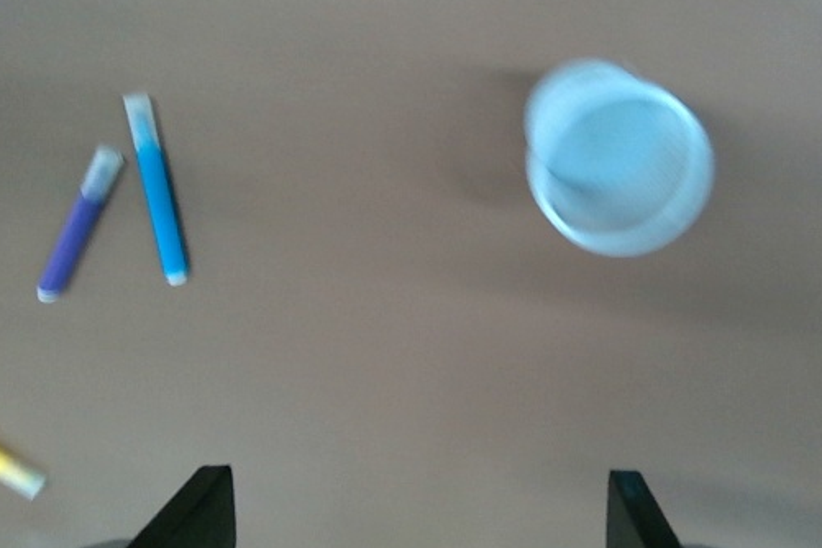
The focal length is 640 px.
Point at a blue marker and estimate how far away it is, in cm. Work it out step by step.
Position in the image: (140, 104)
Edge pixels: (135, 93), (178, 284)
Apparent span = √((178 - 135)² + (284 - 93)²) = 196 px
True span ≈ 13.5 cm
Distance = focal length · true span / apparent span = 640 · 13.5 / 196 = 44.1 cm
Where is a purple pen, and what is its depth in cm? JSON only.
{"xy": [102, 169], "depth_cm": 42.6}
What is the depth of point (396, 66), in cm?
40.2
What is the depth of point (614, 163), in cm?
41.4
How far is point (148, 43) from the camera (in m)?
0.40
